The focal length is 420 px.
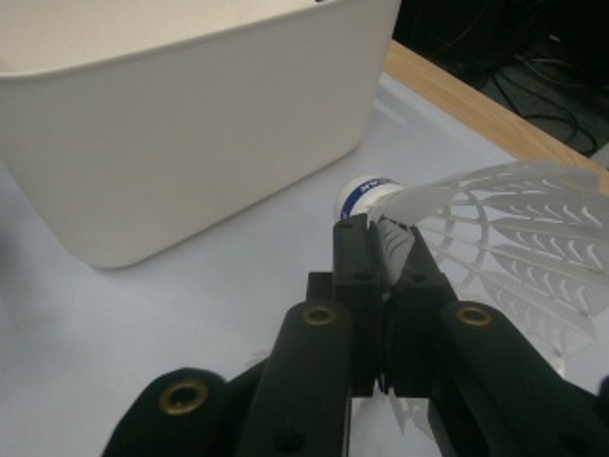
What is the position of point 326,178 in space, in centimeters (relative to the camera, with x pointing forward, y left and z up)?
(33.9, -1.8, 4.1)

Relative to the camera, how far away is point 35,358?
237mm

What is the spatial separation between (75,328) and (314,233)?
0.530 feet

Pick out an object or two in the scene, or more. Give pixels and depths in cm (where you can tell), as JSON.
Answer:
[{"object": "shuttlecock", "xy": [509, 229]}, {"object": "white bin", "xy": [164, 122], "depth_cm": 20.2}]

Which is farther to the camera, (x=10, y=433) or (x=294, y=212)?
(x=294, y=212)

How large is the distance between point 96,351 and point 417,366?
0.219m

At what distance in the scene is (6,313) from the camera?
253 millimetres

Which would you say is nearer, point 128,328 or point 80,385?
point 80,385

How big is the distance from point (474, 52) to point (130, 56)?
60.03 inches

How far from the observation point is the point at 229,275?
0.278 metres

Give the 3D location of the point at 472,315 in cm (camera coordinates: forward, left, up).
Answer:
(7.1, -3.0, -1.5)

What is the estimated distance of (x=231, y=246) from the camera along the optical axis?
29.1 cm

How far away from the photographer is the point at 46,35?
1.003ft

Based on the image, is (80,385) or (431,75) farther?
(431,75)

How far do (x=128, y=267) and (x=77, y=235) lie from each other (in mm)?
50

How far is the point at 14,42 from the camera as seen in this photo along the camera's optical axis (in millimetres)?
296

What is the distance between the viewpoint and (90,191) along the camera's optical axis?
207mm

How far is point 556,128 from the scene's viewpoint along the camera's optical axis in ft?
4.713
